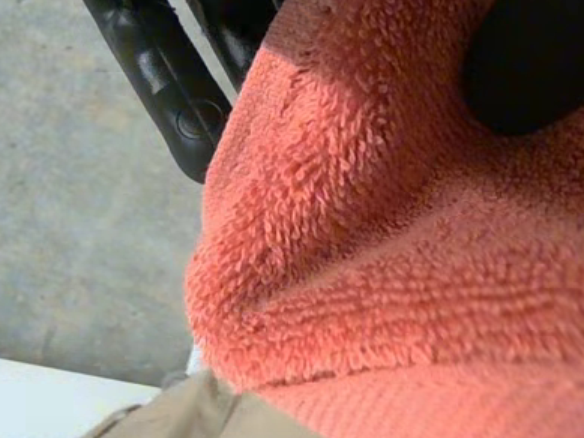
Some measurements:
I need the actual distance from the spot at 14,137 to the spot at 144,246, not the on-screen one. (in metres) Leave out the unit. 0.155
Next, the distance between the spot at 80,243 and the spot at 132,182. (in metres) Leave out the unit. 0.078
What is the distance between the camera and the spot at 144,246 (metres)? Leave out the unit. 0.612
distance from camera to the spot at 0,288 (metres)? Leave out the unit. 0.596
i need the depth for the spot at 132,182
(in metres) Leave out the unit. 0.591
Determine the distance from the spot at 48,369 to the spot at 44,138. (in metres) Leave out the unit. 0.224
